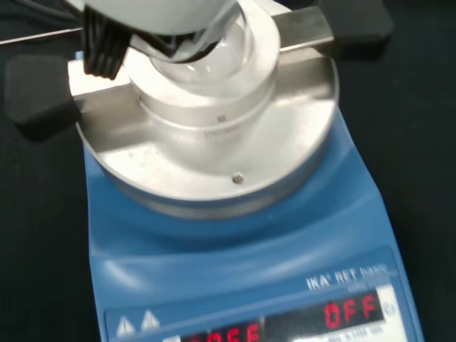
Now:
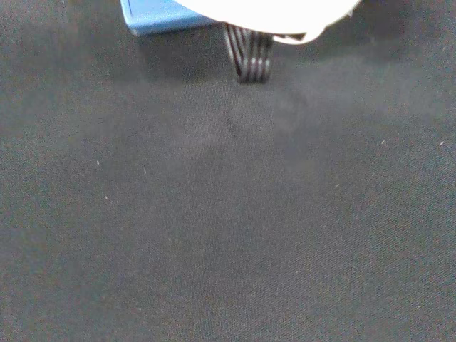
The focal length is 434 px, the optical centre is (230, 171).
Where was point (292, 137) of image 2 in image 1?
out of view
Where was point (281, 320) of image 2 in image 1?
out of view
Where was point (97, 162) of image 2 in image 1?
out of view
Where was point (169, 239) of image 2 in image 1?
out of view
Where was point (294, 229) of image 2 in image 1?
out of view
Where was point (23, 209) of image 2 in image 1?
out of view
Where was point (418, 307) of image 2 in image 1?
out of view
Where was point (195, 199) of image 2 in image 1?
out of view
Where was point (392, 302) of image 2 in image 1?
out of view
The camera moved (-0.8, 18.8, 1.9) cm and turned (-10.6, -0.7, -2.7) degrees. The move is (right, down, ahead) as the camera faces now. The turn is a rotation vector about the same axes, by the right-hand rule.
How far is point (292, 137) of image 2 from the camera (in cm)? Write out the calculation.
In image 1: out of view, so can't triangulate
Depth by eye ≈ 22.5 cm
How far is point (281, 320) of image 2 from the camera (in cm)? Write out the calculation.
In image 1: out of view, so can't triangulate
Depth by eye ≈ 20.0 cm
